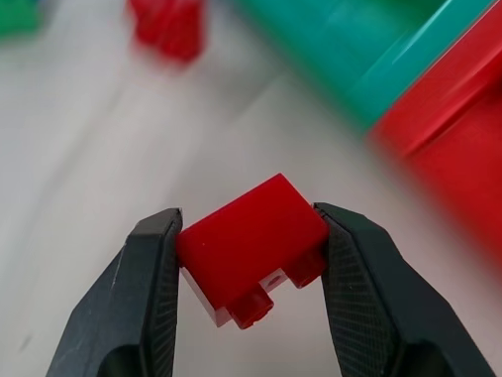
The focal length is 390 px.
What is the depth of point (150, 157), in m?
0.164
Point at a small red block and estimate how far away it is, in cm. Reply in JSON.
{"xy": [251, 245], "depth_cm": 8.7}
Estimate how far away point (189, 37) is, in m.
0.187
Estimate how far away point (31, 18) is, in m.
0.198
